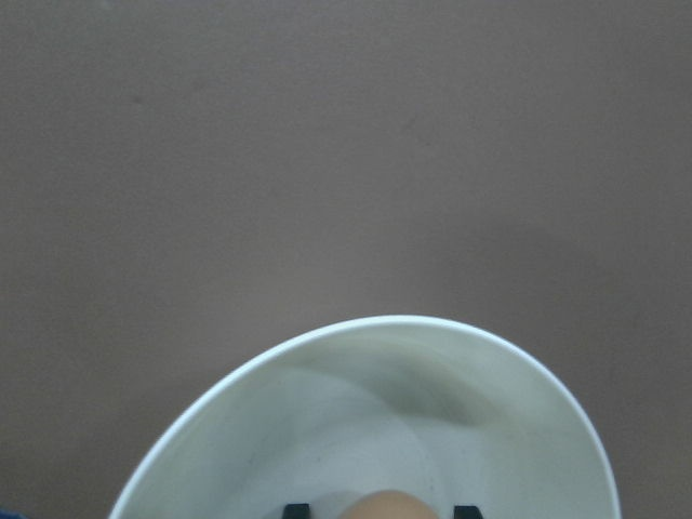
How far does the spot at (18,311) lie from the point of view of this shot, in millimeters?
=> About 130mm
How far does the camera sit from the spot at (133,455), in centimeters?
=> About 14cm
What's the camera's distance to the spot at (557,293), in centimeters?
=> About 17cm
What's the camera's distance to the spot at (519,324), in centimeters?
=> About 16cm
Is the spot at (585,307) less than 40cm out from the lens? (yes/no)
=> Yes
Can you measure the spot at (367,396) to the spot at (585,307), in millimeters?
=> About 82mm
